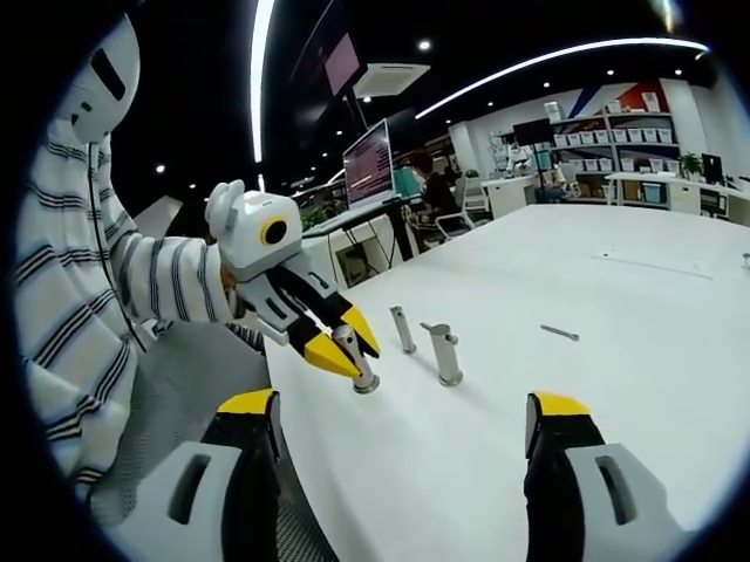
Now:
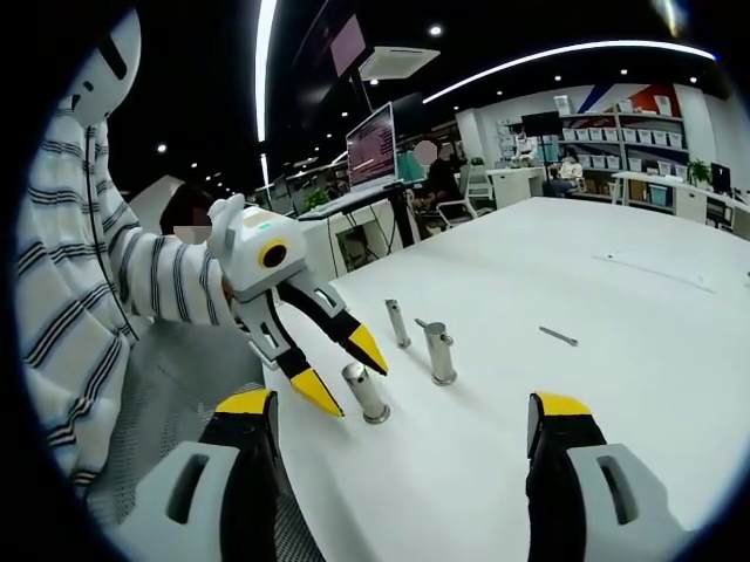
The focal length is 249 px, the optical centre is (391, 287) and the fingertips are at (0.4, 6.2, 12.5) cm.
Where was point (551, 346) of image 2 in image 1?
[552, 342]
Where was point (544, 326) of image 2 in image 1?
[545, 324]
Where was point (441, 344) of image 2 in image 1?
[446, 344]
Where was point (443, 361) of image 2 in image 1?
[449, 362]
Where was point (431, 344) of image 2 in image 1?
[437, 346]
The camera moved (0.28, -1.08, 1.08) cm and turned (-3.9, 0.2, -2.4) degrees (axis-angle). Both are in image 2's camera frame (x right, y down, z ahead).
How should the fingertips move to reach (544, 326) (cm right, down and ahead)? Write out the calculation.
Same point in image 1: (545, 324)
Lens distortion: too large to triangulate
Depth ≈ 25.8 cm
Right of the camera ≈ 18.4 cm
Down from the camera ≈ 4.7 cm
Offset = (right, down, depth) - fingertips = (18.4, 4.7, 25.8) - (0.4, 6.2, 12.5) = (18.0, -1.5, 13.3) cm
Is that point where the fingertips would close? no
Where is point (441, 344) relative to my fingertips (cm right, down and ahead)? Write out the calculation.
Same point in image 1: (446, 344)
Lens distortion: small
Corrected for the turn = (446, 344) rotated by (3.9, -0.2, 2.4) degrees = (442, 329)
Parallax in y = 329 - 344 = -15 px
Pixels from centre = 329 - 287 = 42 px
Depth = (focal length · move down - pixels from centre · move ahead) / parallax = (249 · (-1.08) - 42 · 1.08) / (-15) = (-268.92 - 45.36) / (-15) = -314.28 / (-15) = 21.0 cm
Right of the camera ≈ 4.3 cm
Down from the camera ≈ 5.0 cm
Offset = (right, down, depth) - fingertips = (4.3, 5.0, 21.0) - (0.4, 6.2, 12.5) = (3.9, -1.2, 8.5) cm
Is that point where the fingertips would close? no
